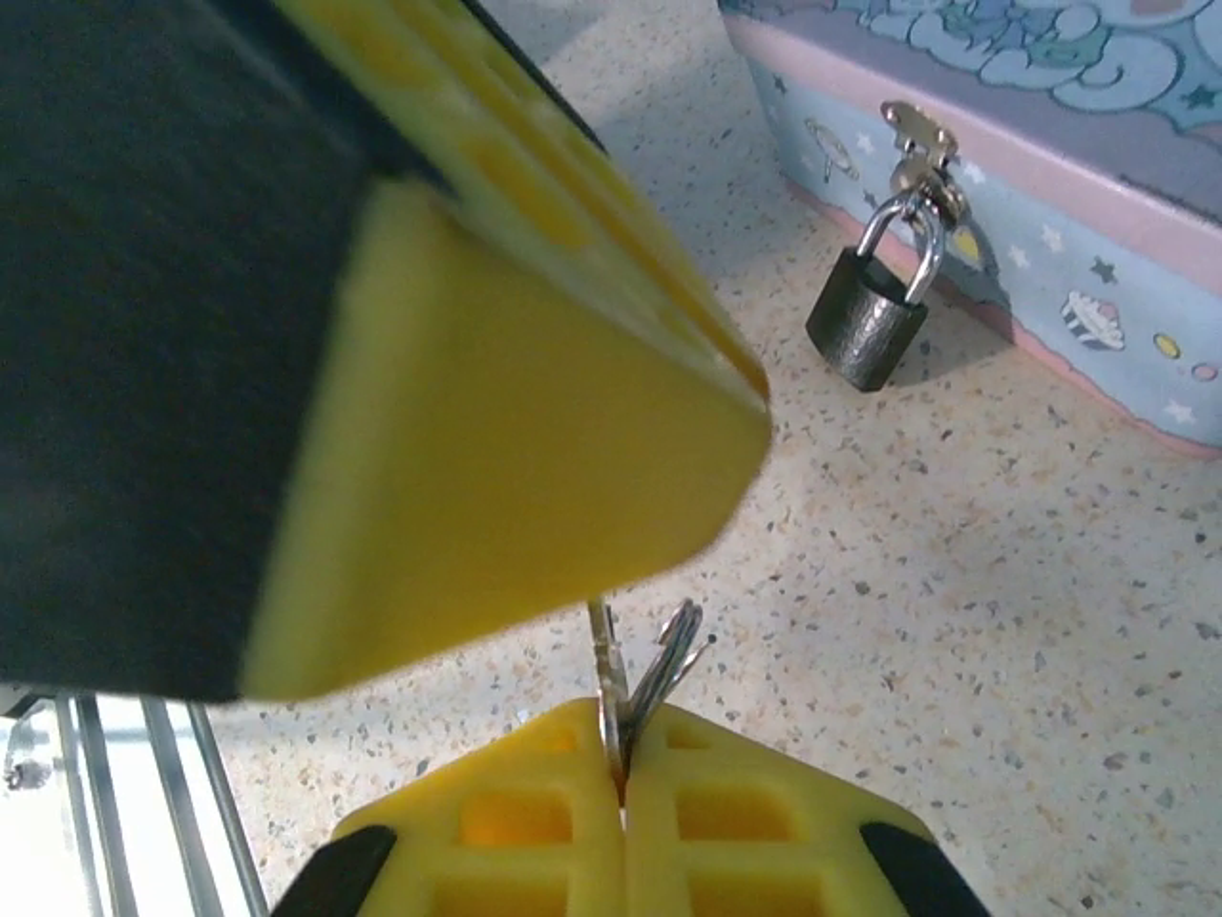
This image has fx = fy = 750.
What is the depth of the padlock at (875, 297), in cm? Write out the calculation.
True size ≈ 4.9 cm
Opposite edges: (833, 367), (932, 204)
Size in pixels = √((932 - 833)² + (367 - 204)²) = 191 px
Depth = focal length · true size / size in pixels = 750 · 4.9 / 191 = 19.2 cm
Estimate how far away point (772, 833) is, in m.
0.071
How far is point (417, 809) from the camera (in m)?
0.066
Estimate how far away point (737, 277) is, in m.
0.258
